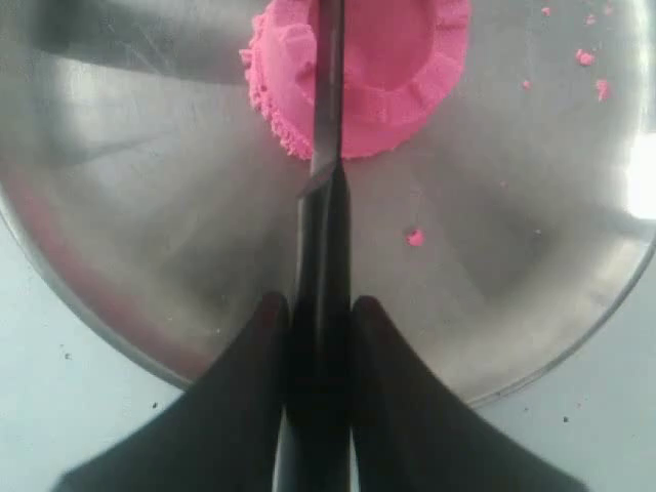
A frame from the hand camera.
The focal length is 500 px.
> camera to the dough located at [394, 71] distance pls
About 15.3 cm.
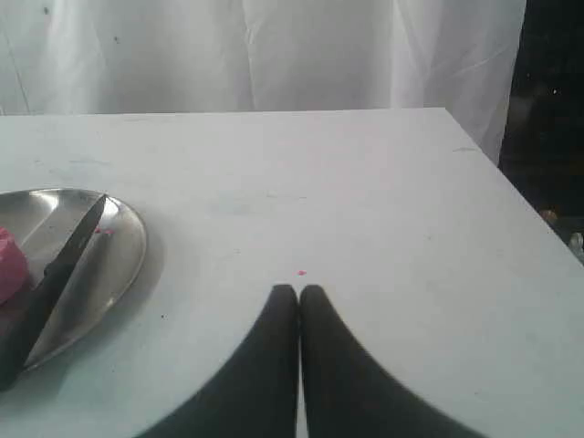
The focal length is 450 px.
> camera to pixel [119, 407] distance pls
About 28.5 cm.
